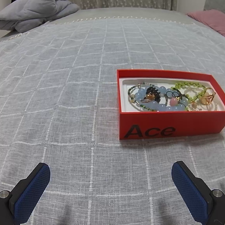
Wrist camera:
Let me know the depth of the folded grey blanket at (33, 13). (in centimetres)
70.2
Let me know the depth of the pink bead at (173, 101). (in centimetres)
18.6
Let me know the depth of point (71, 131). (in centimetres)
20.2
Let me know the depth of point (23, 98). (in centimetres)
25.5
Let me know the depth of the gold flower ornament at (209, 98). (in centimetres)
18.4
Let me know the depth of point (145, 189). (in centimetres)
14.6
